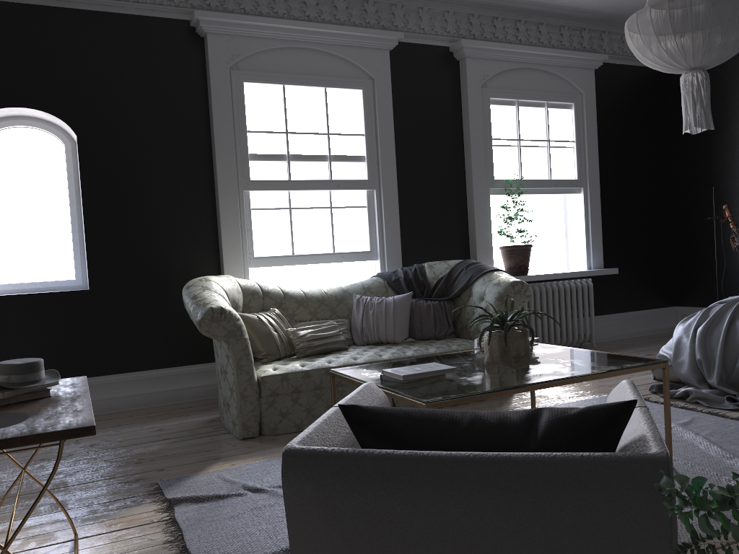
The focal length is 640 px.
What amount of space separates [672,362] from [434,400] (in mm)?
3194

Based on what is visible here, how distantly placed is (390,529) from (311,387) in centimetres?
346

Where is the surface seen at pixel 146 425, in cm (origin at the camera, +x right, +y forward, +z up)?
(-174, 499, -106)

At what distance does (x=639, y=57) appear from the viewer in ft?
13.5

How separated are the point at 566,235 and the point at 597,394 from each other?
11.4ft

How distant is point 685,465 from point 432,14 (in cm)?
531

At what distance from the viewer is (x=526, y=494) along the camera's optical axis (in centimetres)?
112

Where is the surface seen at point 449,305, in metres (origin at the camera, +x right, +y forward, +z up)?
(0.72, 5.73, -0.14)

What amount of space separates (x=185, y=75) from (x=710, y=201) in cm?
636

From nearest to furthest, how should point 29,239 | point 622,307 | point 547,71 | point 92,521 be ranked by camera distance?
1. point 92,521
2. point 29,239
3. point 547,71
4. point 622,307

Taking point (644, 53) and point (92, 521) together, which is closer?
point (92, 521)

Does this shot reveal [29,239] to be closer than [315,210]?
Yes

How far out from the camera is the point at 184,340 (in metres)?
5.83

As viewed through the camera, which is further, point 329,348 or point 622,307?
point 622,307

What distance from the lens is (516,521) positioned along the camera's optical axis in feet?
3.70

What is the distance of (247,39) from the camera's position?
5906 millimetres

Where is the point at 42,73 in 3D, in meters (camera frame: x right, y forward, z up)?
(-2.71, 5.32, 1.79)

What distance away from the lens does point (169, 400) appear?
574 centimetres

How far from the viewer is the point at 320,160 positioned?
6.28 meters

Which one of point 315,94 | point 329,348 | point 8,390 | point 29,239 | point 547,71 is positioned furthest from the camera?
point 547,71

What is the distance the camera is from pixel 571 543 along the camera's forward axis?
1106 millimetres

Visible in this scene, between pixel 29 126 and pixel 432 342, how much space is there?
13.0ft

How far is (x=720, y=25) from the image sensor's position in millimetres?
3681
